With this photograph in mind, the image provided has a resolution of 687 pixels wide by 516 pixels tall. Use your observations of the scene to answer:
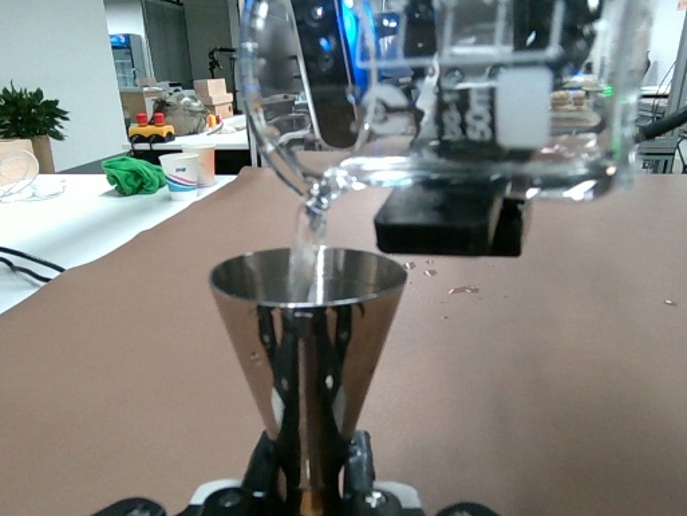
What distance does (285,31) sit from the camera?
0.114 meters

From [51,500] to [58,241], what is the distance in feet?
1.949

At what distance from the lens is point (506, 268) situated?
0.622 meters

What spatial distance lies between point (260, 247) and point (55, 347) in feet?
1.006

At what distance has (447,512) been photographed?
0.361 ft

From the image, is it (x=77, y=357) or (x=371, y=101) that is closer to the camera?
(x=371, y=101)

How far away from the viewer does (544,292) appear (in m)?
0.550

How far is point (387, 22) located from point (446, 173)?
0.035 m

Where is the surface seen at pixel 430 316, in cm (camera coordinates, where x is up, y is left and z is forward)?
(-5.8, -8.5, 50.3)

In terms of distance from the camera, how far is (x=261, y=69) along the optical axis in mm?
117

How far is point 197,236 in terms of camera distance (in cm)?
76.8

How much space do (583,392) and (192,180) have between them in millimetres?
869

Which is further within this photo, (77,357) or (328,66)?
(77,357)

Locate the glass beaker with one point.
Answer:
[449,77]

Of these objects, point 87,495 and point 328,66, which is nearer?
point 328,66

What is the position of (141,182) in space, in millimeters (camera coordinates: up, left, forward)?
(157, 426, 1102)

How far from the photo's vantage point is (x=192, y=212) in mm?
908

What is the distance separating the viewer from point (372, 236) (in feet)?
2.452
